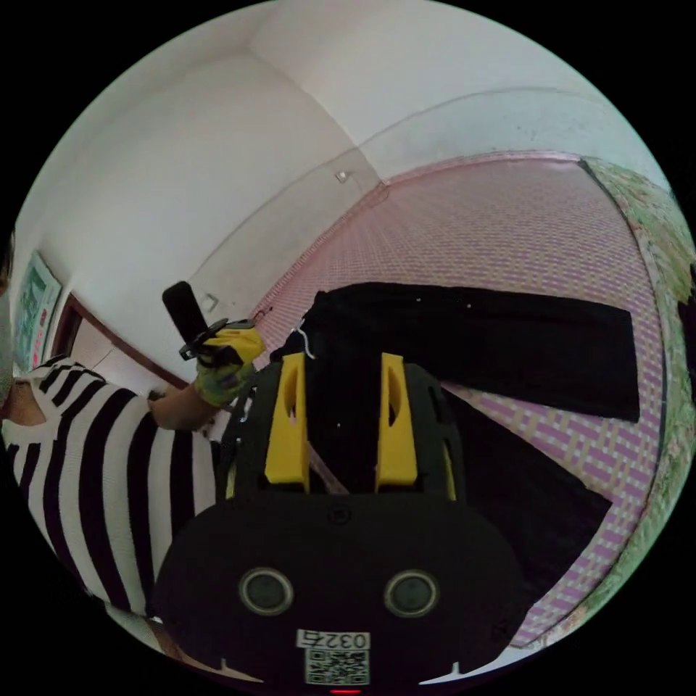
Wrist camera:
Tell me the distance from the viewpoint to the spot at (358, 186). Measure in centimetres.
~113cm
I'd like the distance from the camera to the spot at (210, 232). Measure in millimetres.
~887mm
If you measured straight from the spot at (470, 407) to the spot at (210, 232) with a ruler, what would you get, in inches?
~55in
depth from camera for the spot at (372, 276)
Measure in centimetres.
~71cm
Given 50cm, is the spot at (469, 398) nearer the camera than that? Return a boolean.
true
